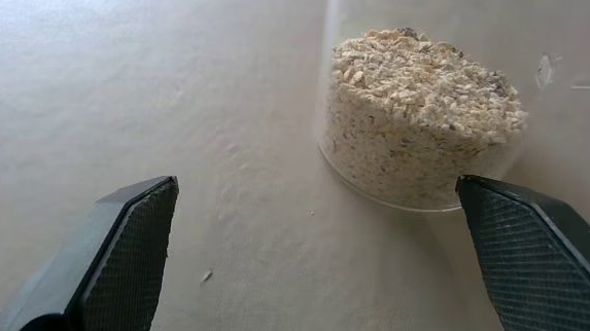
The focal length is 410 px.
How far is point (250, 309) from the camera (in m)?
0.104
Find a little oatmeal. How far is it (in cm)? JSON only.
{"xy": [416, 113], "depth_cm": 10.6}
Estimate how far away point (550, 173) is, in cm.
13.1
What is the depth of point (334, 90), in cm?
11.9
